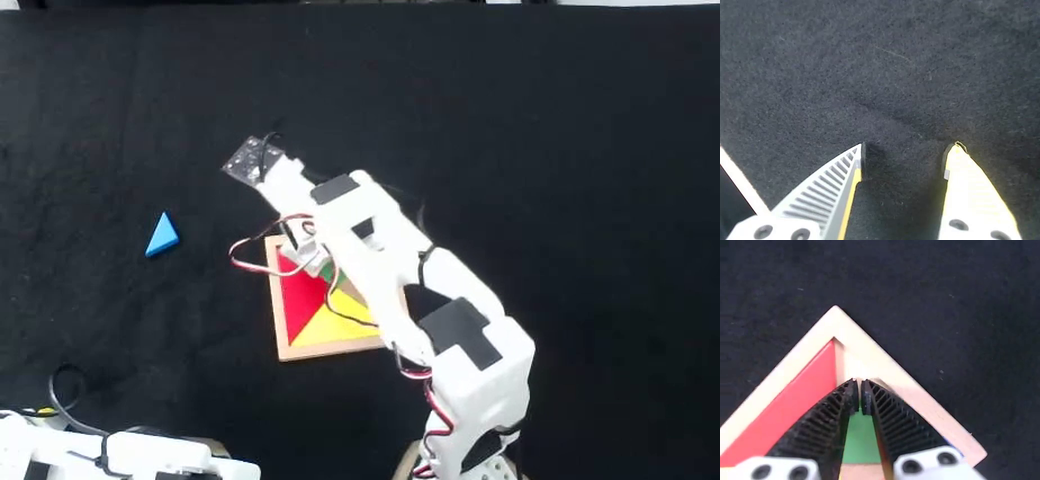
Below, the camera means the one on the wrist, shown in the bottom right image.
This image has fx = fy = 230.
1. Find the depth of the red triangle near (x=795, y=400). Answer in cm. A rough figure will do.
12 centimetres
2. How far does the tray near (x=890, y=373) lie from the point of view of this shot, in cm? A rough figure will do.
12 centimetres
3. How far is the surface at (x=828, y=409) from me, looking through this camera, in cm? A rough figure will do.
10 centimetres
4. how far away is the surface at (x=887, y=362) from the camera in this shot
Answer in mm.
122 millimetres
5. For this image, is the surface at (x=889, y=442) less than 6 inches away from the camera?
yep
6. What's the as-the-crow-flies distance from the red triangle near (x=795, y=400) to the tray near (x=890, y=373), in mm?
52 millimetres
